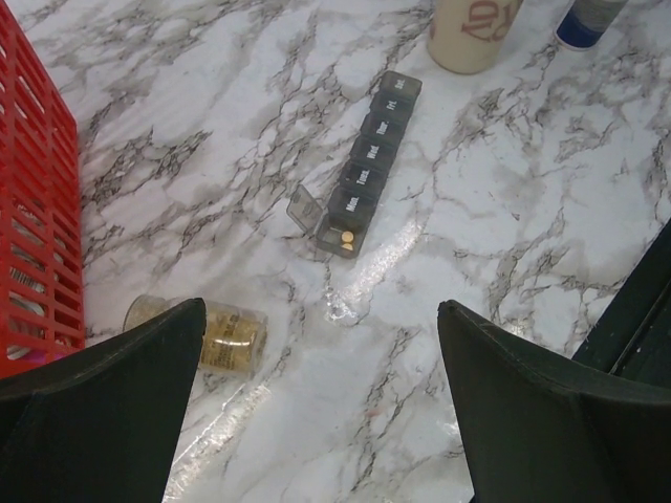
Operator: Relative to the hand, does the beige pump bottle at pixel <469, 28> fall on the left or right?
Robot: Right.
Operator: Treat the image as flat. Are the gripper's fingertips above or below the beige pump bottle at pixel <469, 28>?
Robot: Below.
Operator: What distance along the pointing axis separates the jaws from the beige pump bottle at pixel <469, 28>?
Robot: 33.3 cm.
